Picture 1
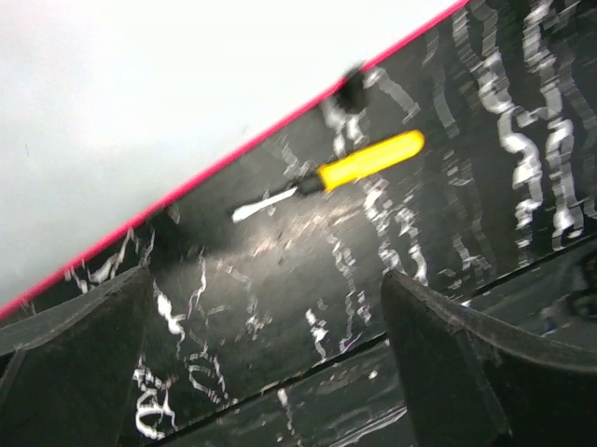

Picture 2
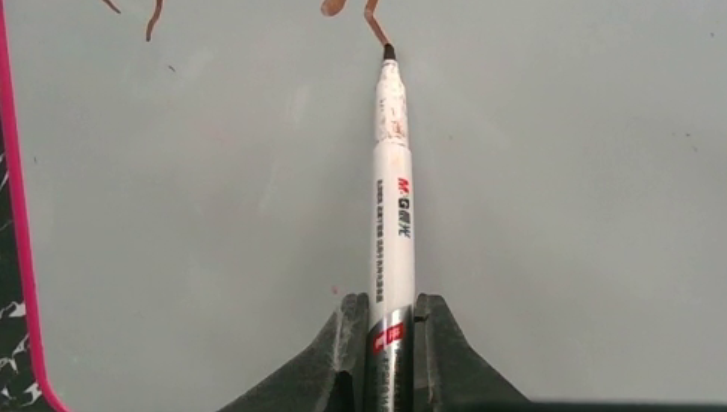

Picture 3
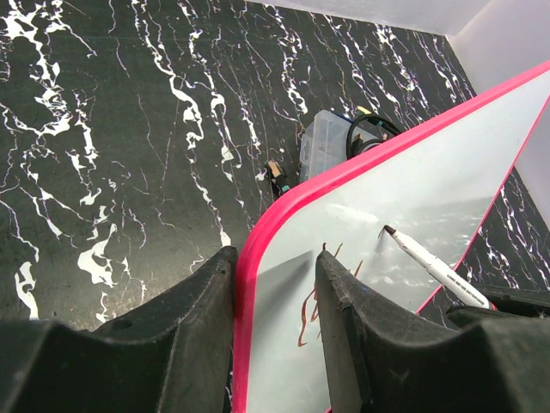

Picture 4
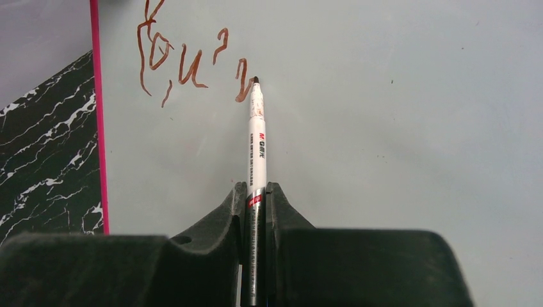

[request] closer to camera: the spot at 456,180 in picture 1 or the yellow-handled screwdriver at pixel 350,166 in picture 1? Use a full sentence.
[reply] Of the spot at 456,180 in picture 1 and the yellow-handled screwdriver at pixel 350,166 in picture 1, nearest the camera position is the yellow-handled screwdriver at pixel 350,166 in picture 1.
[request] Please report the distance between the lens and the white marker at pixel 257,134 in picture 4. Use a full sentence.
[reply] The distance from the camera to the white marker at pixel 257,134 in picture 4 is 14.8 cm.
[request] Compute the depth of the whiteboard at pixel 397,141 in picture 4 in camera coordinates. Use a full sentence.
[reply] The range from the camera to the whiteboard at pixel 397,141 in picture 4 is 16.6 cm.
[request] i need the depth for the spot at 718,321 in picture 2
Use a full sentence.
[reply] In camera coordinates, the spot at 718,321 in picture 2 has a depth of 16.6 cm.
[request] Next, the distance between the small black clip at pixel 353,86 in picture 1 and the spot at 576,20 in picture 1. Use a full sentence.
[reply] distance from the small black clip at pixel 353,86 in picture 1 to the spot at 576,20 in picture 1 is roughly 23.2 cm
